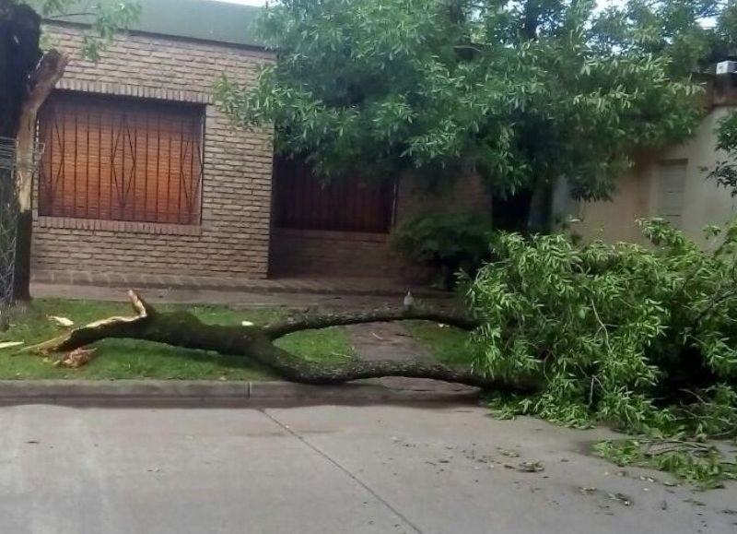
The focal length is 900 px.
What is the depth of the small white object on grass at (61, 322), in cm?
980.5
